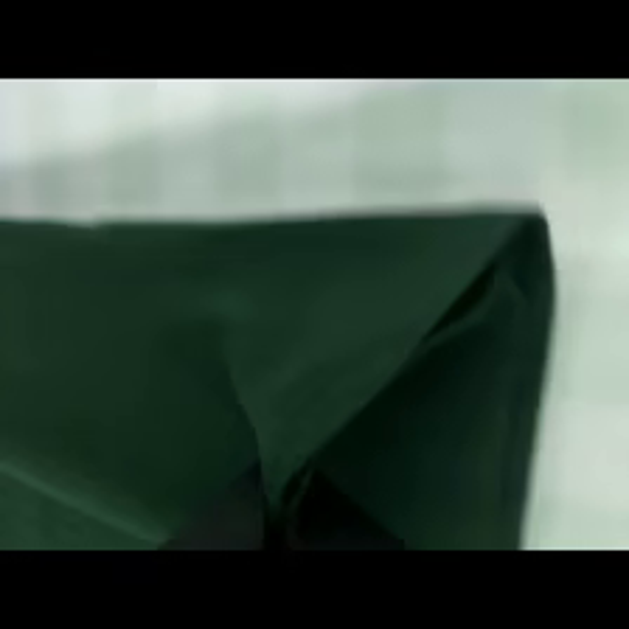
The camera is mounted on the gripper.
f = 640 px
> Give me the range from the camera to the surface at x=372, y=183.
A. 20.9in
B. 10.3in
B.
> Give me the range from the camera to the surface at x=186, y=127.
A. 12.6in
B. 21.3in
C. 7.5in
A.
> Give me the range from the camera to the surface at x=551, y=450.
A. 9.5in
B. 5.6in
A.
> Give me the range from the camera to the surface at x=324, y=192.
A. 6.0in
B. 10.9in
B.
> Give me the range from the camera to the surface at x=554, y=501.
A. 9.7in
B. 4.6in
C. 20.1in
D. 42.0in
A.
